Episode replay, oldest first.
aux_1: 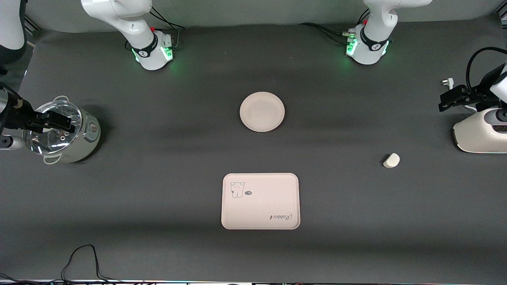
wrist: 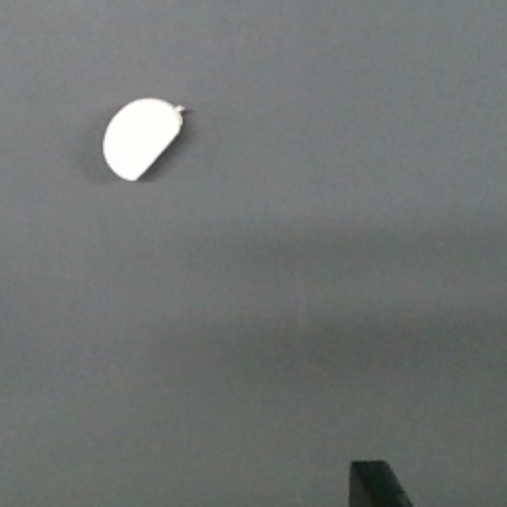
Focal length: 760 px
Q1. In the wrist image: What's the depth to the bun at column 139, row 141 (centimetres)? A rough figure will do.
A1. approximately 54 centimetres

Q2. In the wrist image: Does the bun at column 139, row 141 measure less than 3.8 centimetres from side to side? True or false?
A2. false

